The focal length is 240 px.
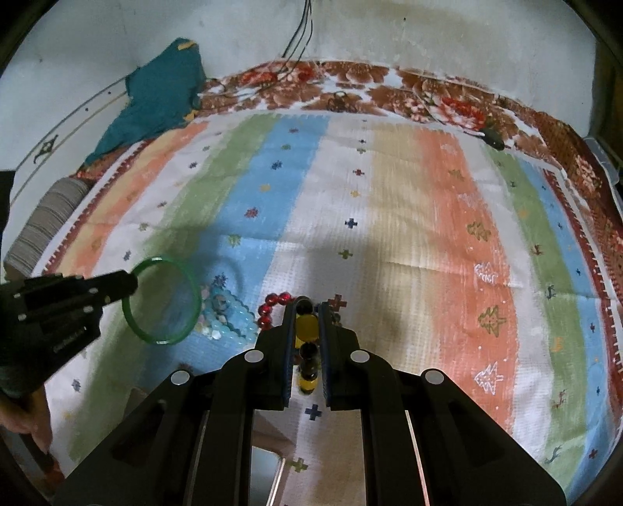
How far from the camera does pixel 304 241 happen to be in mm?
292

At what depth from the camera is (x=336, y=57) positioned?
2.019 ft

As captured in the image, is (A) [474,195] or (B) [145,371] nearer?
(B) [145,371]

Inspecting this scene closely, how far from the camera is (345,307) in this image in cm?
24.0

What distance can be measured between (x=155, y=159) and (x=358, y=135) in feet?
1.60

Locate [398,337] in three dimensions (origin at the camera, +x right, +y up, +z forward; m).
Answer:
(0.087, -0.082, 0.217)

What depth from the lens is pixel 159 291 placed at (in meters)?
0.27

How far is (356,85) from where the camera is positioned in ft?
1.90

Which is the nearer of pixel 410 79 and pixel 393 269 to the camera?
pixel 393 269

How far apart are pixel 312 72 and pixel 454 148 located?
1.783 ft

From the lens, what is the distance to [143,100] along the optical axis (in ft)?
1.89

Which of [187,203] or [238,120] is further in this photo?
[238,120]

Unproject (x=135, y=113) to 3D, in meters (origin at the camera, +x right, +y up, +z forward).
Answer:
(-0.606, 0.485, 0.551)

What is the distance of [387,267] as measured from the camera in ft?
0.86

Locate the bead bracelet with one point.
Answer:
(306,327)

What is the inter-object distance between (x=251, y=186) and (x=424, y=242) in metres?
0.27

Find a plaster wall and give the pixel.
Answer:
(389, 30)

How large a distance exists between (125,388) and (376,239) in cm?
36.3

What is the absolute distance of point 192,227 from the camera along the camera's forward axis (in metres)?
0.33
